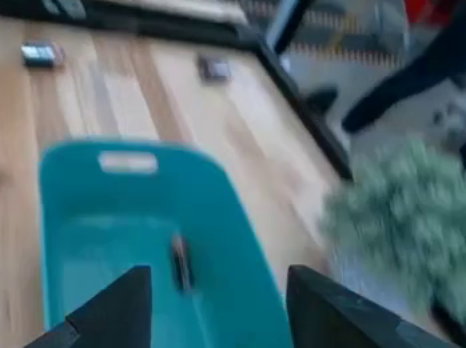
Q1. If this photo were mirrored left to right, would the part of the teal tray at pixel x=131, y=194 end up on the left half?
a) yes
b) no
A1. b

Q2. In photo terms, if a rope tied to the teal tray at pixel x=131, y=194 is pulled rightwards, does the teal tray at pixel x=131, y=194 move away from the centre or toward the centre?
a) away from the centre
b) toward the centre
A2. b

